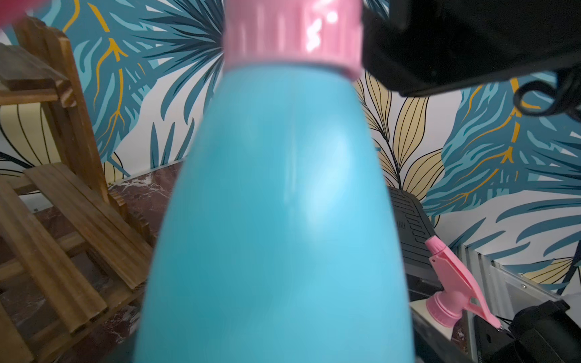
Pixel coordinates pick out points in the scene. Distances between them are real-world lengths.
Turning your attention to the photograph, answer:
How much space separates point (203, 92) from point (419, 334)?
67.5cm

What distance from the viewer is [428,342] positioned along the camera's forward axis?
70mm

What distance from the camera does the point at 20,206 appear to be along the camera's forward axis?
0.211 meters

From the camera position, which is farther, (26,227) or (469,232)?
(469,232)

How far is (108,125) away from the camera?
45.4 cm

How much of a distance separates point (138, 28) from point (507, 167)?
2.681 feet

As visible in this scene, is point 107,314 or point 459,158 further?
point 459,158

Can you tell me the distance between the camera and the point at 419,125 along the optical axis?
1.862ft

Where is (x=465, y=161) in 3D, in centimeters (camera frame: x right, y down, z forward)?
(41.4, -4.4, 54.4)

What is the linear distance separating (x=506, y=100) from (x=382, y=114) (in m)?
0.237

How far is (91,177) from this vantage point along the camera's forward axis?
23.7 centimetres

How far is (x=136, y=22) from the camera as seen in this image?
1.394ft

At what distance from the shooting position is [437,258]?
24.6 centimetres

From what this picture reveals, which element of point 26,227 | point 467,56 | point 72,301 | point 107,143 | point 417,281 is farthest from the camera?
point 107,143

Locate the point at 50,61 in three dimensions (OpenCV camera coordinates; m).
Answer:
(-0.197, -0.092, 0.180)

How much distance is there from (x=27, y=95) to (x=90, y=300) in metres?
0.149

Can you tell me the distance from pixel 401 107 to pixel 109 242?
2.047ft

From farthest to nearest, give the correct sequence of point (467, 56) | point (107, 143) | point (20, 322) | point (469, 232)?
point (469, 232) > point (107, 143) > point (20, 322) > point (467, 56)

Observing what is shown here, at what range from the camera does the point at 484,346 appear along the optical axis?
1.262 ft

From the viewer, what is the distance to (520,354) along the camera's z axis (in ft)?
1.016

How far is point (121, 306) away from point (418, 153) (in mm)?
644

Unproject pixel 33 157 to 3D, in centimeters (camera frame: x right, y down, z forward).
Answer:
(-44.3, -3.9, 37.4)

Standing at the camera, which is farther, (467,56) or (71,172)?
(71,172)
